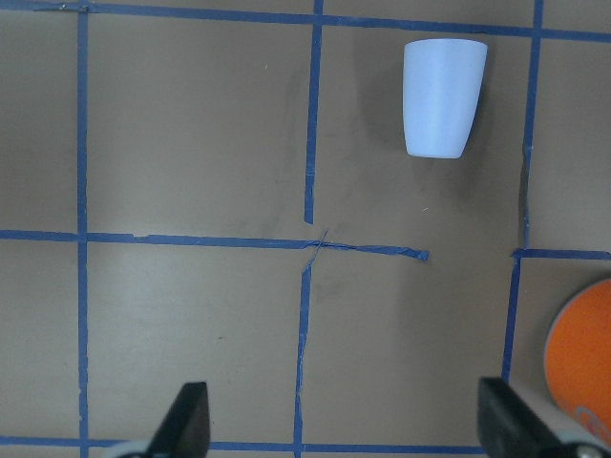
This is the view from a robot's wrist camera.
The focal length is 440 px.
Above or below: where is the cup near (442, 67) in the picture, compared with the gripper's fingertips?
above

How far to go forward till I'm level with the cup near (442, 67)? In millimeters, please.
265

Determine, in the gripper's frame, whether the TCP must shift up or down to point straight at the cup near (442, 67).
up

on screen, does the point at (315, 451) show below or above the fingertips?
below

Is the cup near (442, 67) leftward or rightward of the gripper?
right

